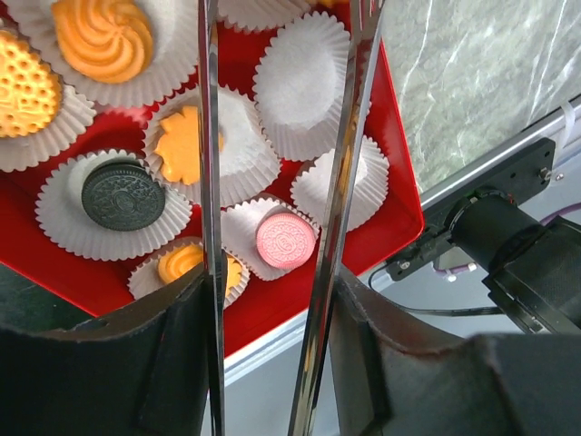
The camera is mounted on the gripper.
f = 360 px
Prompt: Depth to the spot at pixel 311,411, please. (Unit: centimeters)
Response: 11.9 centimeters

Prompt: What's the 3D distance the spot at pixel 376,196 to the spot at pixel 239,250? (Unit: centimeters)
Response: 11.2 centimeters

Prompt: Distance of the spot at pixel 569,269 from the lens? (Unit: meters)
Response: 0.249 meters

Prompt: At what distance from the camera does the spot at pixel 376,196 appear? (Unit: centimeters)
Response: 27.5 centimeters

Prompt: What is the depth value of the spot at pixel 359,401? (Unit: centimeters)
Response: 7.4 centimeters

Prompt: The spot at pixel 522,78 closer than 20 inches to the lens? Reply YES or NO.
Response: YES

